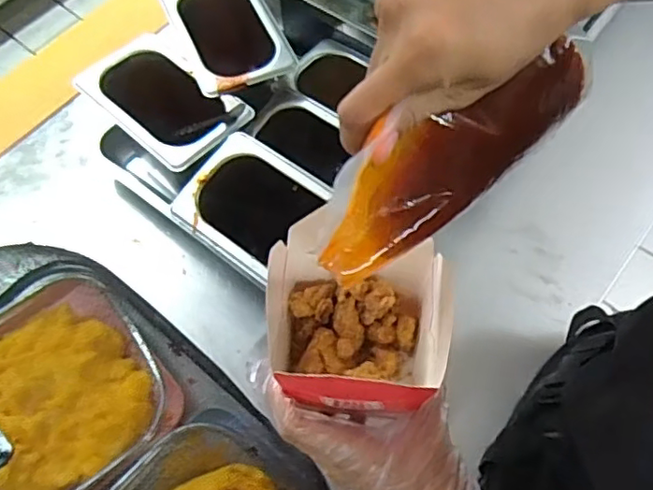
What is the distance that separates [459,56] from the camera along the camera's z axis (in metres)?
0.269

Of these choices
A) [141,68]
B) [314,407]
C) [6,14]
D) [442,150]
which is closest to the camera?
[442,150]

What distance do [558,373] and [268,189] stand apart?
32.5 cm

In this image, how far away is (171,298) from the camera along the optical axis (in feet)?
2.268

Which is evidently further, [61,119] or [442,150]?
[61,119]

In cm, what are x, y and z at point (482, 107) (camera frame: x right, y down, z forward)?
(8.2, -7.2, 31.7)

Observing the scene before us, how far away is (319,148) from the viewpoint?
690 mm

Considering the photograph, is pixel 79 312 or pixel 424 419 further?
pixel 79 312

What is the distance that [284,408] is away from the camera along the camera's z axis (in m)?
0.392

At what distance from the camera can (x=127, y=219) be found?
749mm

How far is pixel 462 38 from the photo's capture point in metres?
0.264

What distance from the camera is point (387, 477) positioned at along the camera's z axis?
0.381 meters

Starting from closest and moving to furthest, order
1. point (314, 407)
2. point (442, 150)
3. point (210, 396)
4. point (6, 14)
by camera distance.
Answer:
point (442, 150) → point (314, 407) → point (210, 396) → point (6, 14)

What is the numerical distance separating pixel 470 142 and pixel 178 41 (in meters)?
0.480

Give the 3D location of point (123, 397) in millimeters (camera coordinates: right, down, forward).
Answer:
(-204, 154, 608)

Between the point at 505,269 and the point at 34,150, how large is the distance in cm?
63.0

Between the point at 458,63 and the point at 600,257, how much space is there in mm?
523

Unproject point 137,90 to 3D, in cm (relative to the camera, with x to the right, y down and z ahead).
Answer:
(-21.9, -18.0, 70.3)

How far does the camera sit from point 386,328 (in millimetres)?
424

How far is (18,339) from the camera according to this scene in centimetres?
63.6

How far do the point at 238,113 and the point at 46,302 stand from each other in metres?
0.296

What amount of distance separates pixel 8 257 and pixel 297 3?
0.453m
